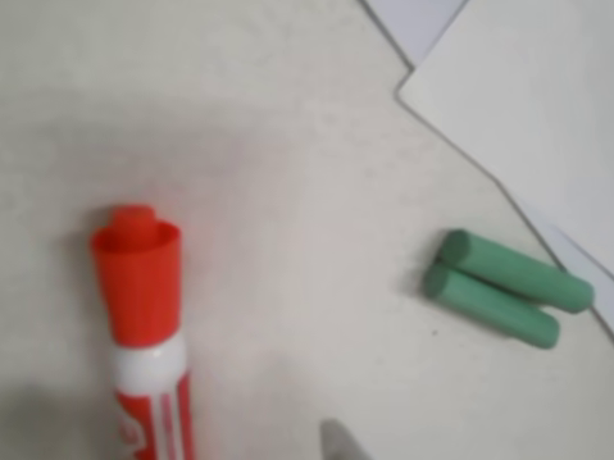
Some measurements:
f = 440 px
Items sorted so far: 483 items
> Of the red marker located at (x=149, y=367) and point (x=446, y=337), which one is farther from the camera?
point (x=446, y=337)
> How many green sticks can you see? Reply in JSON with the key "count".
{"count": 2}
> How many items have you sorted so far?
I have sorted 483 items so far.
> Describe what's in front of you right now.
I see a pale surface with a red and white marker on the left and some short green cylindrical sticks lying side by side on the right. Flat white sheets that look like paper or card lie in the upper right corner. A blurry dark grey shape pokes in at the bottom edge.
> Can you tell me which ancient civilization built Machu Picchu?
Machu Picchu was built by the Inca civilization.
